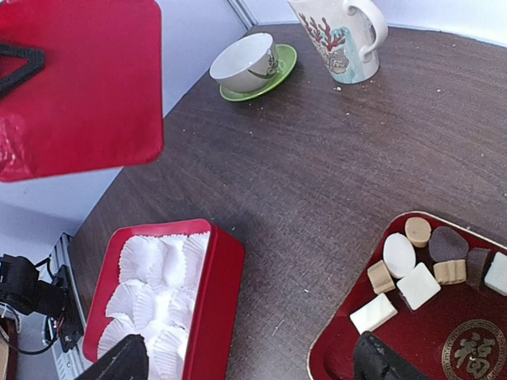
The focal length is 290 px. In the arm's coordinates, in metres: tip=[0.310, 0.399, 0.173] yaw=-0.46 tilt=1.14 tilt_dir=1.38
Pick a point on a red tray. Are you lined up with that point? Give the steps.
Red tray: pixel (427, 335)
Going straight down, the gripper lands at: (344, 363)
Error right in the picture ~ 0.072 m
Error up in the picture ~ 0.006 m
Picture right, in the arm's axes = (cos(yaw), sin(yaw)) = (cos(-0.46), sin(-0.46)) = (0.896, -0.444)
Picture up, in the arm's axes = (-sin(yaw), cos(yaw)) = (0.444, 0.896)
Move = error right * picture right + error up * picture up = 0.072 * (0.896, -0.444) + 0.006 * (0.444, 0.896) = (0.067, -0.027) m
New position = tip + move = (0.310, 0.399) + (0.067, -0.027) = (0.377, 0.372) m
Distance to move = sqrt(0.067**2 + (-0.027)**2) = 0.072 m
Lined up (within 0.02 m)? 0.072 >= 0.02, so no
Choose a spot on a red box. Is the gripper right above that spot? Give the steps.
Red box: pixel (211, 333)
Going straight down, the gripper lands at: (344, 363)
Error right in the picture ~ -0.112 m
Error up in the picture ~ 0.037 m
Picture right, in the arm's axes = (cos(yaw), sin(yaw)) = (cos(-0.46), sin(-0.46)) = (0.896, -0.444)
Picture up, in the arm's axes = (-sin(yaw), cos(yaw)) = (0.444, 0.896)
Move = error right * picture right + error up * picture up = -0.112 * (0.896, -0.444) + 0.037 * (0.444, 0.896) = (-0.084, 0.083) m
New position = tip + move = (0.310, 0.399) + (-0.084, 0.083) = (0.226, 0.482) m
Distance to move = sqrt((-0.084)**2 + 0.083**2) = 0.118 m
Lined up (within 0.02 m)? 0.118 >= 0.02, so no
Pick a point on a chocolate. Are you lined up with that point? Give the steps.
Chocolate: pixel (447, 247)
Going straight down, the gripper lands at: (344, 363)
Error right in the picture ~ 0.105 m
Error up in the picture ~ 0.068 m
Picture right, in the arm's axes = (cos(yaw), sin(yaw)) = (cos(-0.46), sin(-0.46)) = (0.896, -0.444)
Picture up, in the arm's axes = (-sin(yaw), cos(yaw)) = (0.444, 0.896)
Move = error right * picture right + error up * picture up = 0.105 * (0.896, -0.444) + 0.068 * (0.444, 0.896) = (0.124, 0.014) m
New position = tip + move = (0.310, 0.399) + (0.124, 0.014) = (0.434, 0.413) m
Distance to move = sqrt(0.124**2 + 0.014**2) = 0.125 m
Lined up (within 0.02 m)? 0.125 >= 0.02, so no
